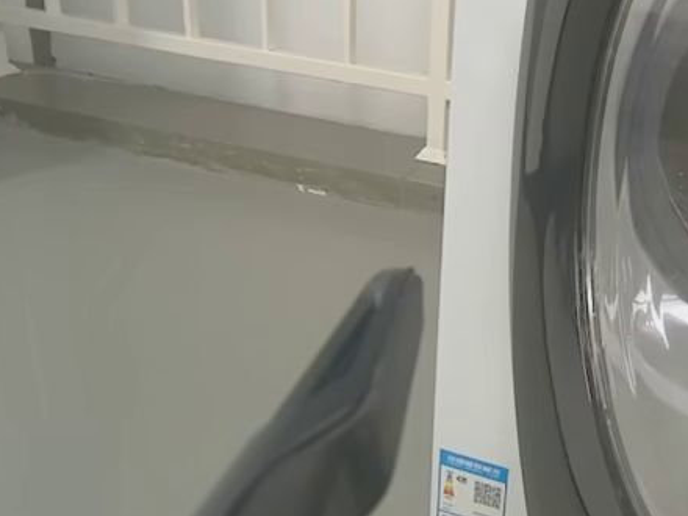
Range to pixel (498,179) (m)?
0.57 m

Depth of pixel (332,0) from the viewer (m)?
1.55 m

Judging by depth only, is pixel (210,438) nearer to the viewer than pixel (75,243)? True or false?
true

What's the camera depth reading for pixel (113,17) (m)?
1.83 m

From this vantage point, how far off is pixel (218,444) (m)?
0.97 m

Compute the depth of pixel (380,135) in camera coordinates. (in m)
1.70 m

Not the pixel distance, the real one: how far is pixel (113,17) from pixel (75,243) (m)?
0.58 m

